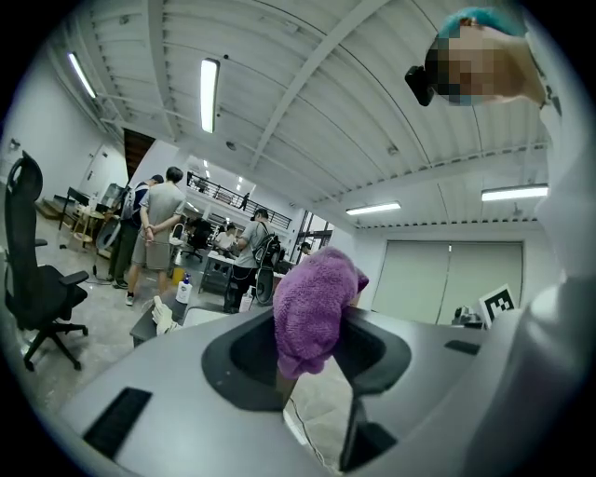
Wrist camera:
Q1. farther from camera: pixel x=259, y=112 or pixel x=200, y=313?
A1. That would be pixel x=259, y=112.

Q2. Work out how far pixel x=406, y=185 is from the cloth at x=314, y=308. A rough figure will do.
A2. It comes to 245 cm.

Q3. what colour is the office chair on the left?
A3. black

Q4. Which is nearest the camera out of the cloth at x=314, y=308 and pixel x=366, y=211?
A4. It's the cloth at x=314, y=308.

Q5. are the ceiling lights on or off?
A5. they're on

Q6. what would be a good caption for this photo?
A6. a gripper holds a fuzzy purple cloth in a busy workshop with people standing in the background.

